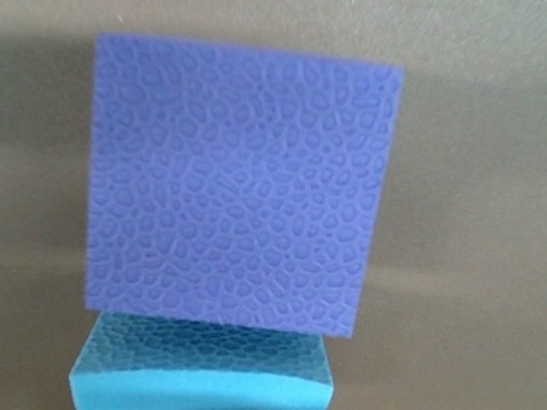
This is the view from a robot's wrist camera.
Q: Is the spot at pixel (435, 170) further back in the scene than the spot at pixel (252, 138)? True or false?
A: true
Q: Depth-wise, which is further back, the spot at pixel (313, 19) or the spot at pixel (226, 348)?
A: the spot at pixel (313, 19)
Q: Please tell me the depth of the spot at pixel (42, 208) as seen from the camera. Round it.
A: 17 cm
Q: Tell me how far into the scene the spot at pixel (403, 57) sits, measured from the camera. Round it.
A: 17 cm
